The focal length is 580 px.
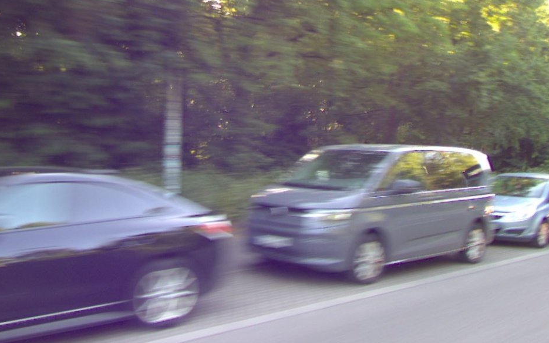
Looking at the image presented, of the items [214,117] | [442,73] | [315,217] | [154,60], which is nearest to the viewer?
[315,217]

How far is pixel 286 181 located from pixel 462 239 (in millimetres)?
3092

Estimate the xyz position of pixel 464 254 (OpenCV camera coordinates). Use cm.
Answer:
(310, 132, 1024)

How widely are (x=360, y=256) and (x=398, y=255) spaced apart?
35.0 inches

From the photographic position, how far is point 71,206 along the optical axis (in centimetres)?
474

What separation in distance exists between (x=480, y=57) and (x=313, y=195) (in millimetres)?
12555

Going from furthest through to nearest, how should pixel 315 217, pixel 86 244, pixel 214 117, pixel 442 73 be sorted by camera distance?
pixel 442 73 > pixel 214 117 > pixel 315 217 > pixel 86 244

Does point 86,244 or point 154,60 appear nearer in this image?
point 86,244

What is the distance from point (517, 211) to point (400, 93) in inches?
297

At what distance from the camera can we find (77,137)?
10033 mm

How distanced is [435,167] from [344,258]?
98.0 inches

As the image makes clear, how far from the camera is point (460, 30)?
18348 mm

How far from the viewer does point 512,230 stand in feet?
37.2

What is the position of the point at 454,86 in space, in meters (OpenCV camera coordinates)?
(5.49, -2.53, 19.07)

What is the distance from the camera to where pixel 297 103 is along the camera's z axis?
73.8ft

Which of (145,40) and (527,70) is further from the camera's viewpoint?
(527,70)

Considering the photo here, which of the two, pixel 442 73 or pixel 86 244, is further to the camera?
pixel 442 73

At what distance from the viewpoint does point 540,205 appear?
41.4 ft

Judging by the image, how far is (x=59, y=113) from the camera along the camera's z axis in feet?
32.9

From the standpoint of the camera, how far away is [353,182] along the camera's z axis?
842cm

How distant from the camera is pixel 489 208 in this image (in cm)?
1053

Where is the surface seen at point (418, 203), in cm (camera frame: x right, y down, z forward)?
(204, 44, 882)

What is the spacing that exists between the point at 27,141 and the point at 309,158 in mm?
4848
